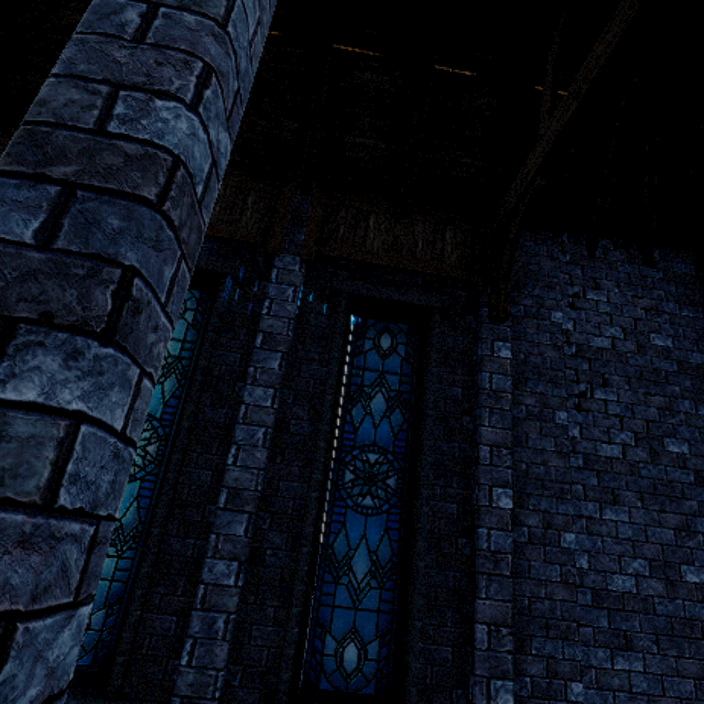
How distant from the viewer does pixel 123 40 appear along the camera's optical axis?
1.58 m

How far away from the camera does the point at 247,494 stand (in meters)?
5.61

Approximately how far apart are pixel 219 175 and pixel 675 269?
800 cm

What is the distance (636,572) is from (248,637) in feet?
14.8

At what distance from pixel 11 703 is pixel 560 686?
233 inches

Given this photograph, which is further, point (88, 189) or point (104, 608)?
point (104, 608)

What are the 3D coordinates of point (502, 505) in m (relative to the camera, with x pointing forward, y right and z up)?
(5.85, 1.81, -1.84)

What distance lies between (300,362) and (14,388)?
5.38m

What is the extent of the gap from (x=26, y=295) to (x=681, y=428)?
7587mm

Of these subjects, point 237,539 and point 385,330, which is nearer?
point 237,539

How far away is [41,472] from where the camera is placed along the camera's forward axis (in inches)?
43.5

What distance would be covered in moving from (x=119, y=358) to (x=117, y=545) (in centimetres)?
539

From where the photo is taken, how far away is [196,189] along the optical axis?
1639 millimetres

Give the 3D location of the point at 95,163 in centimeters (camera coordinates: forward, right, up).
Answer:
(139, -73, 54)

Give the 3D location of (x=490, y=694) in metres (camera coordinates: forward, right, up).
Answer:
(5.14, 1.44, -3.54)

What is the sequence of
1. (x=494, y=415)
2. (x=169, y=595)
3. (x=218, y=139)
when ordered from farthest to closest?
(x=494, y=415) → (x=169, y=595) → (x=218, y=139)

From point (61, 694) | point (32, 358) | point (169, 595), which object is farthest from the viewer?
point (169, 595)

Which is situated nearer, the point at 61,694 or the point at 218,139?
the point at 61,694

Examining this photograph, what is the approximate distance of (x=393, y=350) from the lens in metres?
6.99

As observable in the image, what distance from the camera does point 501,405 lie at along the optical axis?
6.31 m

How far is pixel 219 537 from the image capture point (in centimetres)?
543

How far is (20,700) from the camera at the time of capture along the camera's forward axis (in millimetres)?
1069

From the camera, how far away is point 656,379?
6.74 m
